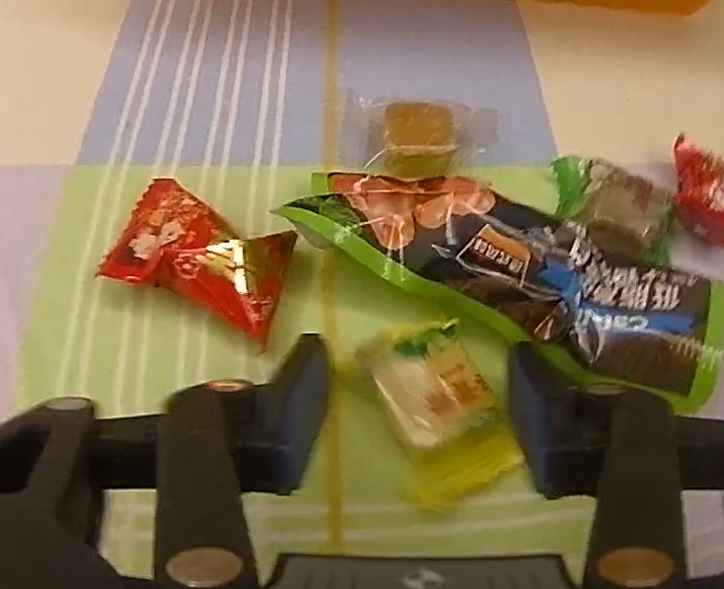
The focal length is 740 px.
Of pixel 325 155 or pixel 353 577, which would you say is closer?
pixel 353 577

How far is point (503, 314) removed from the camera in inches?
6.67

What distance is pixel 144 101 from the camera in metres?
0.224

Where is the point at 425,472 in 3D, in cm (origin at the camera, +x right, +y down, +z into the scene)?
(1.4, 4.1, 16.5)

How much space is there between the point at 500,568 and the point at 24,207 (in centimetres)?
18.1

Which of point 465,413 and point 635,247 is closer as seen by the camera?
point 465,413

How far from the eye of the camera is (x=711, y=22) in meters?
0.273

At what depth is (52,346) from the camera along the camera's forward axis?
17.7 centimetres

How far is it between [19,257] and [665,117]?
215mm

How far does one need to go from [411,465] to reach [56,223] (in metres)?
0.118

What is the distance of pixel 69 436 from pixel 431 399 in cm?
9.5

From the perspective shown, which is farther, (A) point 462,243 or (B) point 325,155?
(B) point 325,155

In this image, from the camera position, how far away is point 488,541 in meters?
0.161

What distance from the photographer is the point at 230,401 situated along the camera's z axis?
103mm

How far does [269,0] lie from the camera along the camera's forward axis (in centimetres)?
25.5

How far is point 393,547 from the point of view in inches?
6.27

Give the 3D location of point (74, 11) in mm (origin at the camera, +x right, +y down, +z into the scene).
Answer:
(-109, -101, 245)

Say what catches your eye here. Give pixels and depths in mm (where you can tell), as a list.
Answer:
- green-wrapped sweet (622,215): 195 mm
- red foil candy (198,259): 174 mm
- clear-wrapped brown sweet (420,136)
- small yellow-wrapped candy (440,407): 167 mm
- long green-and-black packet (519,279): 167 mm
- small red sweet (711,190): 199 mm
